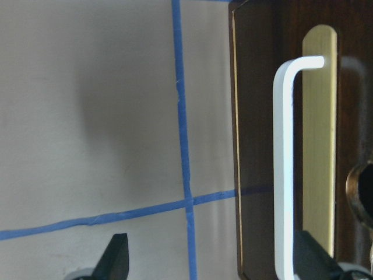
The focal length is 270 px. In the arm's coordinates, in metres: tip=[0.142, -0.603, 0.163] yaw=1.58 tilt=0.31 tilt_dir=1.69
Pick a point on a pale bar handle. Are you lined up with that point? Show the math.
Pale bar handle: pixel (284, 175)
Where the gripper would land: (156, 179)
Error right in the image ≈ 0.059 m
Error up in the image ≈ 0.030 m
Image right, in the arm's axes = (cos(yaw), sin(yaw)) = (cos(1.58), sin(1.58)) = (-0.009, 1.000)
Image up, in the arm's axes = (-sin(yaw), cos(yaw)) = (-1.000, -0.009)
Move = error right × image right + error up × image up = 0.059 × (-0.009, 1.000) + 0.030 × (-1.000, -0.009) = (-0.031, 0.059) m
Goal = tip + move = (0.142, -0.603) + (-0.031, 0.059) = (0.111, -0.544) m
Length of the move = √((-0.031)² + 0.059²) = 0.067 m
Lined up (within 0.02 m)? 0.067 ≥ 0.02, so no
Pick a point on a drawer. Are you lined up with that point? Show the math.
Drawer: pixel (256, 146)
Where the gripper would land: (156, 179)
Error right in the image ≈ 0.098 m
Error up in the image ≈ 0.040 m
Image right, in the arm's axes = (cos(yaw), sin(yaw)) = (cos(1.58), sin(1.58)) = (-0.009, 1.000)
Image up, in the arm's axes = (-sin(yaw), cos(yaw)) = (-1.000, -0.009)
Move = error right × image right + error up × image up = 0.098 × (-0.009, 1.000) + 0.040 × (-1.000, -0.009) = (-0.041, 0.098) m
Goal = tip + move = (0.142, -0.603) + (-0.041, 0.098) = (0.101, -0.505) m
Length of the move = √((-0.041)² + 0.098²) = 0.106 m
Lined up (within 0.02 m)? 0.106 ≥ 0.02, so no
